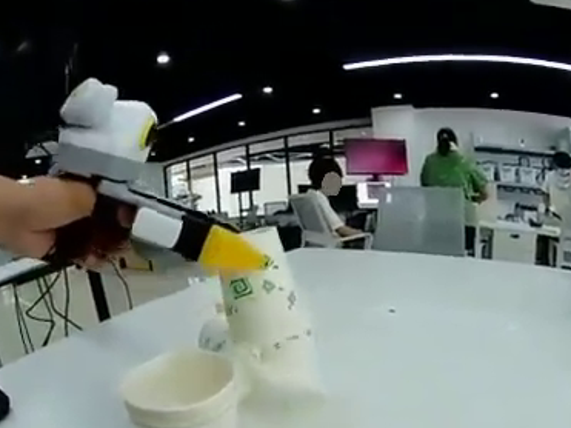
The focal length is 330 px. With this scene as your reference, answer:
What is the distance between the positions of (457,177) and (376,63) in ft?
6.17

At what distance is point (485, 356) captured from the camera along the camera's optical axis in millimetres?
330

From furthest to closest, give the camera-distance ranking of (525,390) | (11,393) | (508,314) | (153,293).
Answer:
(153,293) > (508,314) > (11,393) > (525,390)

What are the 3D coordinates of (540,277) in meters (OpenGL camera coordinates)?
(0.708, -0.122, -0.686)

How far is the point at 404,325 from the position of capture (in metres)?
0.46

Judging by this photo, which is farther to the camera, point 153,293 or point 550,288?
point 153,293

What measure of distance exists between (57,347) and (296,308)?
481 mm

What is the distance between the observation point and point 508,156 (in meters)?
4.07

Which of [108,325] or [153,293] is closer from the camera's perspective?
[108,325]

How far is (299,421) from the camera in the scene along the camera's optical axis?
0.25 m

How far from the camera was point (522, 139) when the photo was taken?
400.2cm

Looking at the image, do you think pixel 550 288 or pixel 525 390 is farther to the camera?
pixel 550 288

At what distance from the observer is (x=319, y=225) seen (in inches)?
90.11

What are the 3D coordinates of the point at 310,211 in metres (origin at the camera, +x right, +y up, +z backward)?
(0.175, 0.018, -2.336)

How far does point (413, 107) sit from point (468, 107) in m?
0.90

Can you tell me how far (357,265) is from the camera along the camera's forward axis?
0.92 meters

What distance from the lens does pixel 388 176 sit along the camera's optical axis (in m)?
3.25

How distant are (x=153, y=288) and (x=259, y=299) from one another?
408.8 centimetres

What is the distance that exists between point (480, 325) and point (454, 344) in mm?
96

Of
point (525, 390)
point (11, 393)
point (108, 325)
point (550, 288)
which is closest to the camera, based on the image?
point (525, 390)

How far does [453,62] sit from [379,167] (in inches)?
88.30

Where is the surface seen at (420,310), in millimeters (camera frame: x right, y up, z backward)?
(239, -158, -514)

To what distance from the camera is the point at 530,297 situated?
534mm
